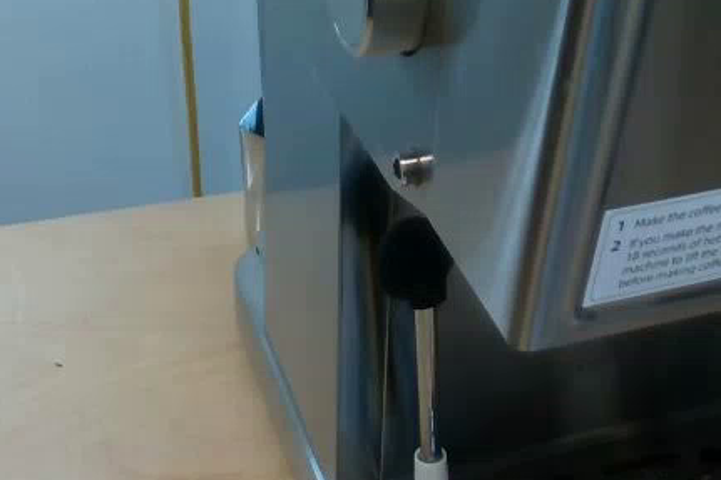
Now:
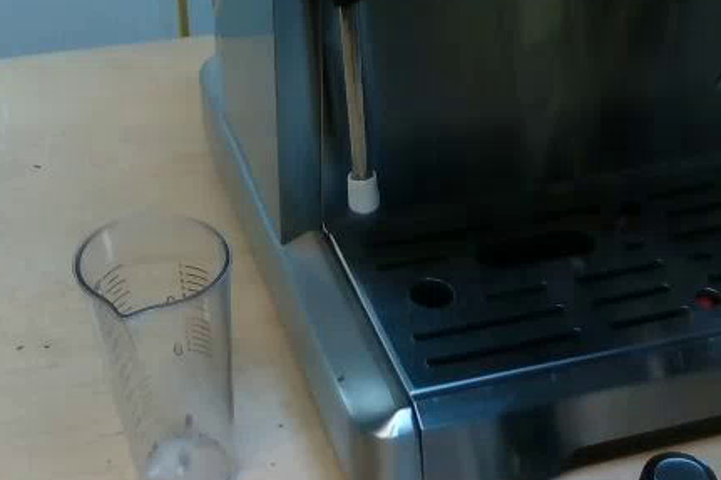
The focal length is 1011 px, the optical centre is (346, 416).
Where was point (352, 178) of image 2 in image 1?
[419, 458]
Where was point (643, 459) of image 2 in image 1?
out of view
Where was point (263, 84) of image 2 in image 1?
[319, 347]
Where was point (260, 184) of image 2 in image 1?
[309, 429]
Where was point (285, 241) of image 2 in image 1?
out of view
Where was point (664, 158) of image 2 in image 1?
out of view
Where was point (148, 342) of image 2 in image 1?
out of view
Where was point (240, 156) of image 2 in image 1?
[283, 384]
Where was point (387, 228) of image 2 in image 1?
out of view
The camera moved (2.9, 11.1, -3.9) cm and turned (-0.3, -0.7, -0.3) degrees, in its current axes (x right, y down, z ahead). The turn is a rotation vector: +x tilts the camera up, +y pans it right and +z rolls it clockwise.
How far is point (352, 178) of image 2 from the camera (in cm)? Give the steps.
Same point in image 1: (419, 458)
Lens distortion: small
Without the rotation = (419, 458) rotated by (0.3, 0.7, 0.3) degrees = (431, 453)
Shift in y = 453 - 178 = 275 px
Pixels from centre = 453 - 416 = 37 px
Depth = (focal length * move down - pixels from centre * move ahead) / shift = (1011 * 11.1 - 37 * (-3.9)) / 275 = (11222.1 - (-144.3)) / 275 = 11366.4 / 275 = 41.3 cm
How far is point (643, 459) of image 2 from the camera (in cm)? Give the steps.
Same point in image 1: out of view, so can't triangulate
Estimated depth ≈ 43.4 cm
